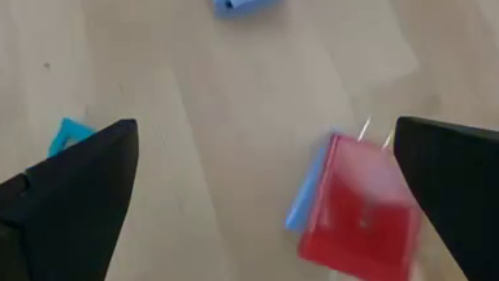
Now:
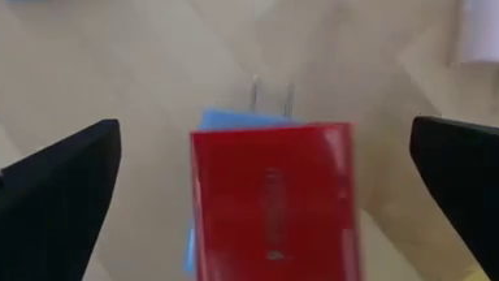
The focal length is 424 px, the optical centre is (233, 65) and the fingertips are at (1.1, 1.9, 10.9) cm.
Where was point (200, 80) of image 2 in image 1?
[324, 110]
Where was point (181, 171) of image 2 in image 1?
[291, 168]
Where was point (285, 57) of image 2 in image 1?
[388, 115]
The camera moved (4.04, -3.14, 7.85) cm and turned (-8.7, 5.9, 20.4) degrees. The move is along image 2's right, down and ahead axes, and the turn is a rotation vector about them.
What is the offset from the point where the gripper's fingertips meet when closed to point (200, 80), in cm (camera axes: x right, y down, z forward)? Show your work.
Match in image 1: (324, 110)
Lens distortion: small
Without the rotation = (324, 110) rotated by (8.7, -5.9, -20.4) degrees = (279, 20)
Parallax in x = 279 − 200 = 79 px
Pixels from centre = 279 − 233 = 46 px
Depth = (focal length × move right − pixels from centre × move ahead) / parallax = (424 × 4.04 − 46 × 7.85) / 79 = (1712.96 − 361.1) / 79 = 1351.86 / 79 = 17.1 cm
Right of the camera = (x − centre x) × depth / focal length = (200 − 233) × 17.1 / 424 = -1.3 cm
Down from the camera = (y − centre y) × depth / focal length = (80 − 65) × 17.1 / 424 = 0.6 cm
Offset = (right, down, depth) − fingertips = (-1.3, 0.6, 17.1) − (1.1, 1.9, 10.9) = (-2.4, -1.3, 6.2) cm
Would the fingertips close on that exact spot? no
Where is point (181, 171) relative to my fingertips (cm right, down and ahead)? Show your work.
Match in image 1: (291, 168)
Lens distortion: small
Without the rotation = (291, 168) rotated by (8.7, -5.9, -20.4) degrees = (267, 84)
Parallax in y = 84 − 171 = -87 px
Pixels from centre = 84 − 65 = 19 px
Depth = (focal length × move down − pixels from centre × move ahead) / parallax = (424 × (-3.14) − 19 × 7.85) / (-87) = (-1331.36 − 149.15) / (-87) = -1480.51 / (-87) = 17.0 cm
Right of the camera = (x − centre x) × depth / focal length = (181 − 233) × 17.0 / 424 = -2.1 cm
Down from the camera = (y − centre y) × depth / focal length = (171 − 65) × 17.0 / 424 = 4.2 cm
Offset = (right, down, depth) − fingertips = (-2.1, 4.2, 17.0) − (1.1, 1.9, 10.9) = (-3.2, 2.3, 6.1) cm
Would the fingertips close on that exact spot? no
